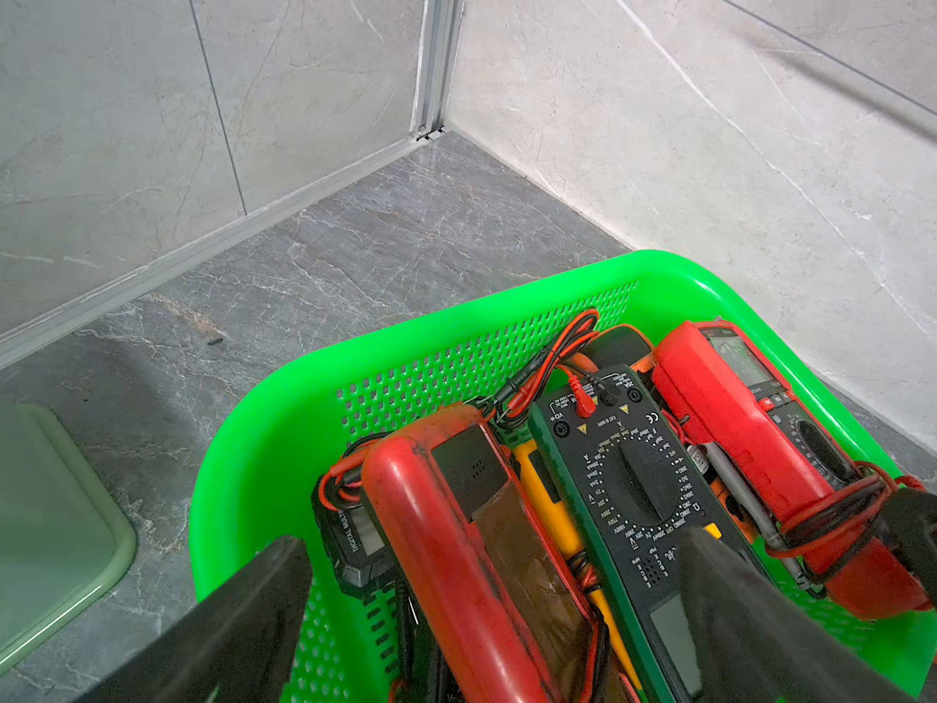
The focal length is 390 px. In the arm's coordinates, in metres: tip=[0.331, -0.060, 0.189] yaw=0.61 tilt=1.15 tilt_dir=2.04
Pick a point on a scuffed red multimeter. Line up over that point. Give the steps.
Scuffed red multimeter: pixel (447, 549)
Going straight down, the gripper lands at: (438, 597)
Gap right in the picture ≈ 0.002 m
Gap up in the picture ≈ 0.015 m
Picture right, in the arm's axes = (cos(yaw), sin(yaw)) = (cos(0.61), sin(0.61)) = (0.820, 0.573)
Picture up, in the arm's axes = (-sin(yaw), cos(yaw)) = (-0.573, 0.820)
Move = gap right × picture right + gap up × picture up = 0.002 × (0.820, 0.573) + 0.015 × (-0.573, 0.820) = (-0.007, 0.013) m
Target = tip + move = (0.331, -0.060) + (-0.007, 0.013) = (0.324, -0.047) m
Distance to move = √((-0.007)² + 0.013²) = 0.015 m
Lined up before the move (within 0.02 m)? 0.015 < 0.02, so yes
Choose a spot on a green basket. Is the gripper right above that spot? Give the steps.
Green basket: pixel (272, 438)
Going straight down, the gripper lands at: (438, 597)
Gap right in the picture ≈ -0.079 m
Gap up in the picture ≈ 0.059 m
Picture right, in the arm's axes = (cos(yaw), sin(yaw)) = (cos(0.61), sin(0.61)) = (0.820, 0.573)
Picture up, in the arm's axes = (-sin(yaw), cos(yaw)) = (-0.573, 0.820)
Move = gap right × picture right + gap up × picture up = -0.079 × (0.820, 0.573) + 0.059 × (-0.573, 0.820) = (-0.099, 0.003) m
Target = tip + move = (0.331, -0.060) + (-0.099, 0.003) = (0.232, -0.057) m
Distance to move = √((-0.099)² + 0.003²) = 0.099 m
Lined up (within 0.02 m)? 0.099 ≥ 0.02, so no
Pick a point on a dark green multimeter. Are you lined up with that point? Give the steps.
Dark green multimeter: pixel (619, 461)
Going straight down, the gripper lands at: (438, 597)
Gap right in the picture ≈ 0.105 m
Gap up in the picture ≈ 0.068 m
Picture right, in the arm's axes = (cos(yaw), sin(yaw)) = (cos(0.61), sin(0.61)) = (0.820, 0.573)
Picture up, in the arm's axes = (-sin(yaw), cos(yaw)) = (-0.573, 0.820)
Move = gap right × picture right + gap up × picture up = 0.105 × (0.820, 0.573) + 0.068 × (-0.573, 0.820) = (0.047, 0.116) m
Target = tip + move = (0.331, -0.060) + (0.047, 0.116) = (0.378, 0.056) m
Distance to move = √(0.047² + 0.116²) = 0.125 m
Lined up (within 0.02 m)? 0.125 ≥ 0.02, so no
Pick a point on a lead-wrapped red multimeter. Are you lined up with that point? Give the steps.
Lead-wrapped red multimeter: pixel (733, 414)
Going straight down, the gripper lands at: (438, 597)
Gap right in the picture ≈ 0.179 m
Gap up in the picture ≈ 0.096 m
Picture right, in the arm's axes = (cos(yaw), sin(yaw)) = (cos(0.61), sin(0.61)) = (0.820, 0.573)
Picture up, in the arm's axes = (-sin(yaw), cos(yaw)) = (-0.573, 0.820)
Move = gap right × picture right + gap up × picture up = 0.179 × (0.820, 0.573) + 0.096 × (-0.573, 0.820) = (0.092, 0.181) m
Target = tip + move = (0.331, -0.060) + (0.092, 0.181) = (0.423, 0.121) m
Distance to move = √(0.092² + 0.181²) = 0.203 m
Lined up (within 0.02 m)? 0.203 ≥ 0.02, so no
